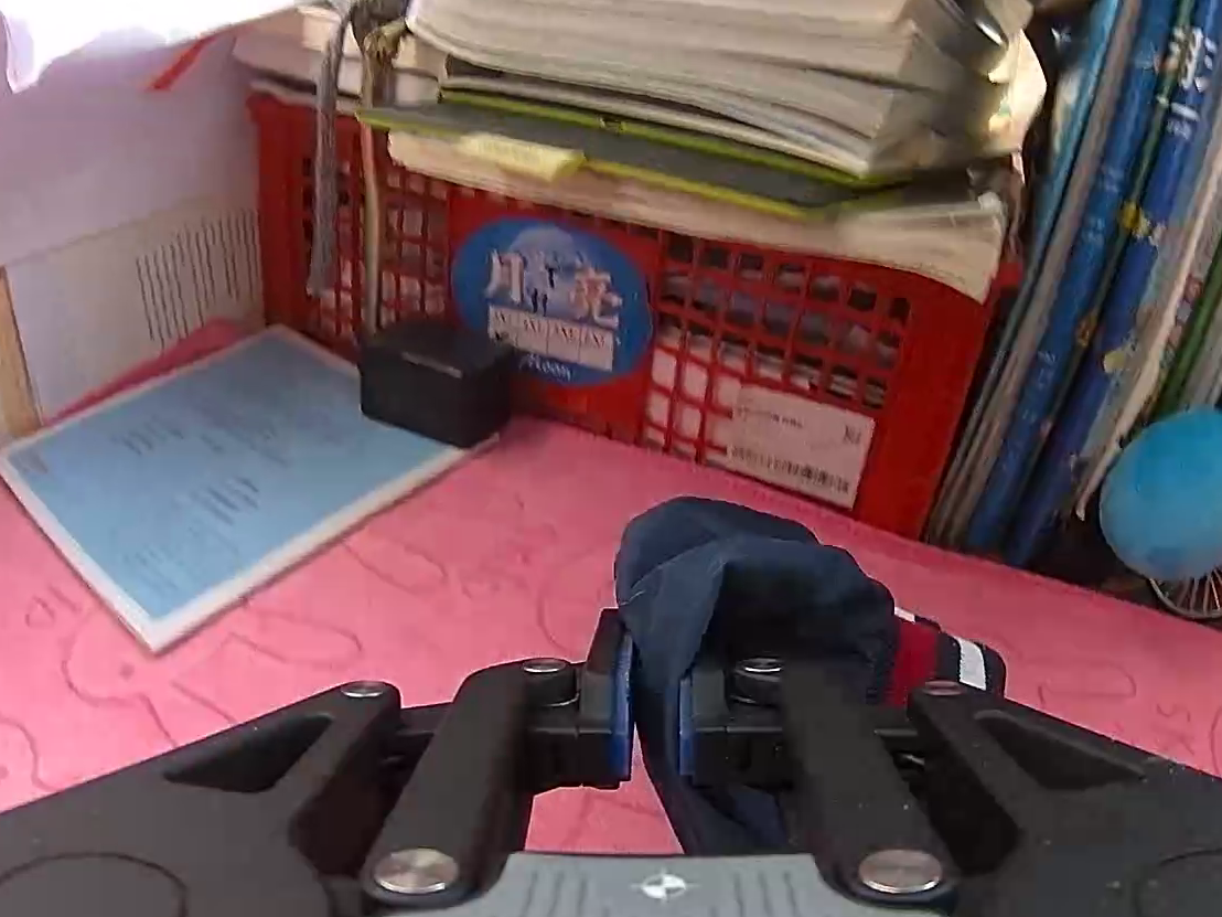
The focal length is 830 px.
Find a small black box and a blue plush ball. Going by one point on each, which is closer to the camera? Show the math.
Small black box: pixel (435, 384), depth: about 34.5 cm
Blue plush ball: pixel (1185, 494), depth: about 26.5 cm
Compare the depths: 26.5 < 34.5
Closer: blue plush ball
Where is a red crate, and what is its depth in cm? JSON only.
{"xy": [699, 334], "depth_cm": 34.1}
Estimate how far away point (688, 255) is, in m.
0.328
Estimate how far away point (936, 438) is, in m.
0.312
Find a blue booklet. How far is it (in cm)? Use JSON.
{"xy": [225, 478], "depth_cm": 30.5}
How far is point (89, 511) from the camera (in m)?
0.268
